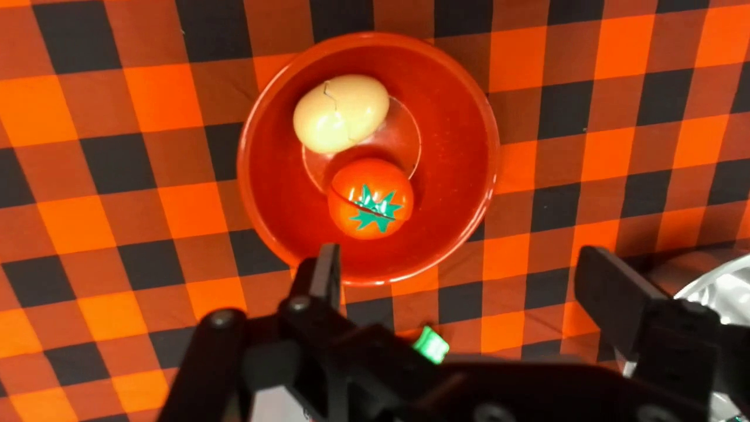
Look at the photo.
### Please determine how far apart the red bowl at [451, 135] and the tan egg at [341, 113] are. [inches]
approx. 3 inches

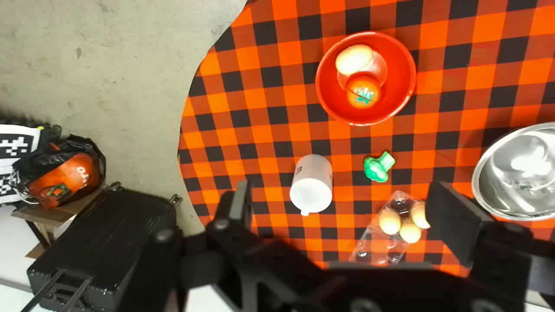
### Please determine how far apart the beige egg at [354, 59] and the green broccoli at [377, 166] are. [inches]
approx. 9 inches

